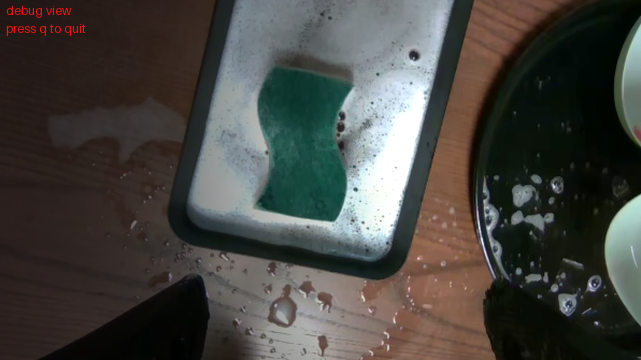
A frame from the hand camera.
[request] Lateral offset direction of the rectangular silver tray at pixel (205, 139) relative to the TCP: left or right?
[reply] Confirmed: left.
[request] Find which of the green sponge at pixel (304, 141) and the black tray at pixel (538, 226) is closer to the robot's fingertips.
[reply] It would be the green sponge.
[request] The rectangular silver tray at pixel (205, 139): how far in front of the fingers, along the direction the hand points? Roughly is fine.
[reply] Approximately 19 centimetres.
